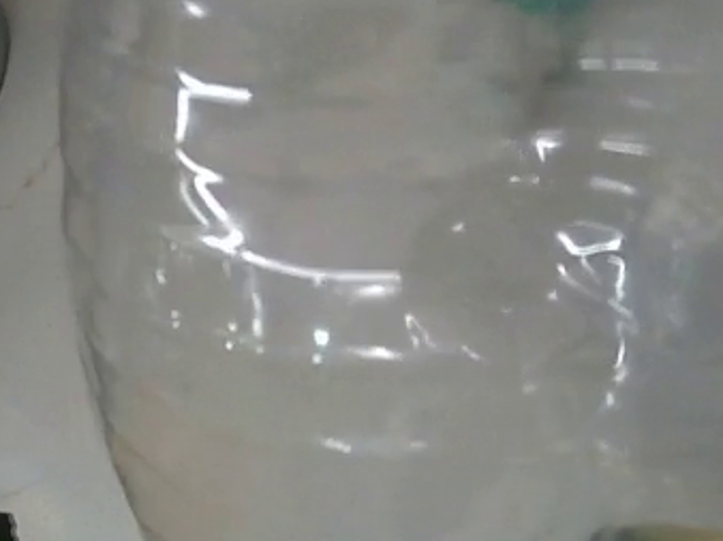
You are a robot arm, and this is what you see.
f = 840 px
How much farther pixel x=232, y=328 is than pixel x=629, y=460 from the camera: 2 inches.
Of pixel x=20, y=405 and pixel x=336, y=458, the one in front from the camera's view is pixel x=336, y=458.
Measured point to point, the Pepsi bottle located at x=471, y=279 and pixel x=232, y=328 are 4 inches apart.
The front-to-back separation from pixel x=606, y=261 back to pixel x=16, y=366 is 3 inches.
